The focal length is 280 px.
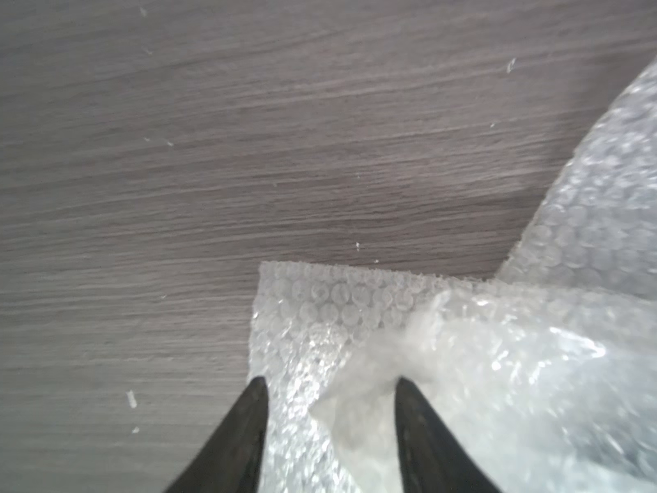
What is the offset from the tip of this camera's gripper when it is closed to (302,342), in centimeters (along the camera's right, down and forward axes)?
(-1.1, -0.2, 4.9)

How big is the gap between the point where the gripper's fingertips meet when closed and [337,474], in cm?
8.0

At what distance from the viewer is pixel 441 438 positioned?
69 millimetres

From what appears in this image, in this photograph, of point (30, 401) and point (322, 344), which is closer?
point (322, 344)

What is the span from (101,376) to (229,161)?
0.14 m

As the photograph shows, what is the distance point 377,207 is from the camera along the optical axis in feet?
0.47

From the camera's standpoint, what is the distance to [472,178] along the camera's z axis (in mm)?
136

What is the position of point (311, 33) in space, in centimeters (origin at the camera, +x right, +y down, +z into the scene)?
(-0.9, -10.5, 14.3)

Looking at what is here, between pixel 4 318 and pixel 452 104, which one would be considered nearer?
pixel 452 104

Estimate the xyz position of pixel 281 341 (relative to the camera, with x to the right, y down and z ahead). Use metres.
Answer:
(-0.025, 0.047, 0.146)

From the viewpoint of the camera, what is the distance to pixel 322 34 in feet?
0.47

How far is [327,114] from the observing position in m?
0.14

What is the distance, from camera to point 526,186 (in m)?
0.13

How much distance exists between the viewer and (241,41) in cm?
14.7

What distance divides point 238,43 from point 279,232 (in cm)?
10.0

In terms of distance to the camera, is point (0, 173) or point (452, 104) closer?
point (452, 104)

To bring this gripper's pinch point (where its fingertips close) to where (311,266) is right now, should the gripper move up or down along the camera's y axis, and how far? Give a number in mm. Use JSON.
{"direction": "up", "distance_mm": 39}

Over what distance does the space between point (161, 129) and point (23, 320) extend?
141 millimetres

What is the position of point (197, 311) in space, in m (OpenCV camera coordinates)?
(-0.074, 0.034, 0.154)

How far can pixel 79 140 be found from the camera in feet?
0.52

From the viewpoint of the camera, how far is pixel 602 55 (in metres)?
0.13

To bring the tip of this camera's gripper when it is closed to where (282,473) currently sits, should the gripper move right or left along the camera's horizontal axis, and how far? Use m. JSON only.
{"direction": "left", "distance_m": 0.022}

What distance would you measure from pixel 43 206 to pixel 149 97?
92 mm

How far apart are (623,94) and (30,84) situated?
1.048ft

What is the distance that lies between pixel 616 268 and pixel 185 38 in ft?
0.78
